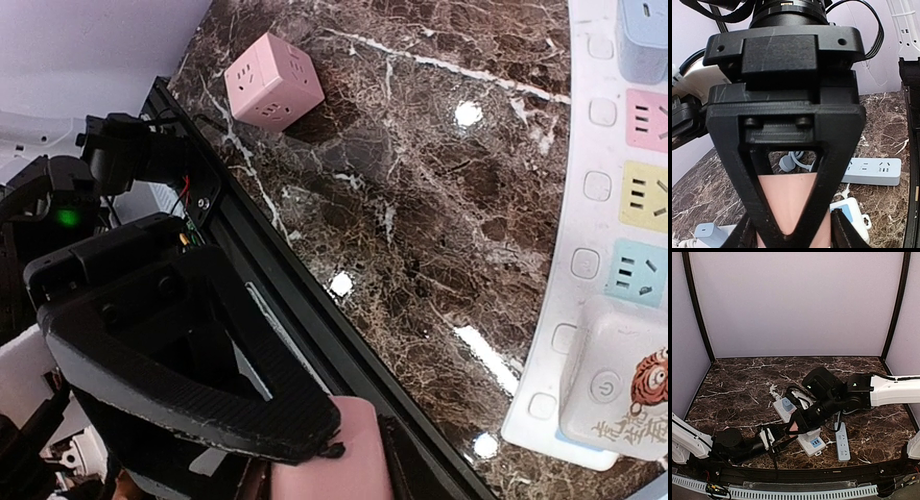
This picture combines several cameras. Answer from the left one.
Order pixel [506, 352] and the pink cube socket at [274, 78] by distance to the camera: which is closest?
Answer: Pixel [506, 352] is closest.
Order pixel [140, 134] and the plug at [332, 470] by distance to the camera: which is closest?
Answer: The plug at [332, 470] is closest.
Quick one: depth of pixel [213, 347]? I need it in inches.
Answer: Roughly 5.4 in.
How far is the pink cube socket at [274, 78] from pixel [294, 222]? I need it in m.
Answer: ~0.126 m
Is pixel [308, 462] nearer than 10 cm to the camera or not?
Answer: Yes
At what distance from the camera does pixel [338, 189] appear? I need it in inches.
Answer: Close to 11.3 in.
